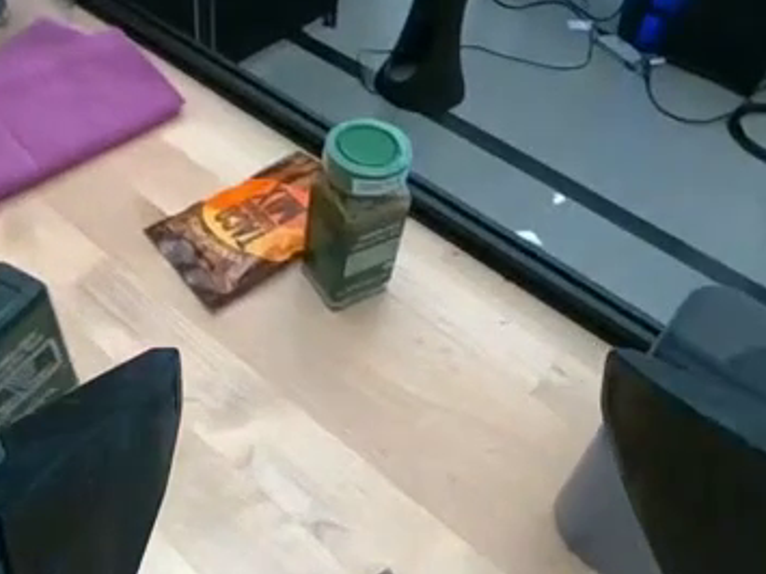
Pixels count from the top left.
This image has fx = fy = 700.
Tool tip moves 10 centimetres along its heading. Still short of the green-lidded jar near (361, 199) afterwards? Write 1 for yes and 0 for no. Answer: 1
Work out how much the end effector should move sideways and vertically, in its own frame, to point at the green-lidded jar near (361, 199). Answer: 0.8 centimetres to the right, then 4.2 centimetres down
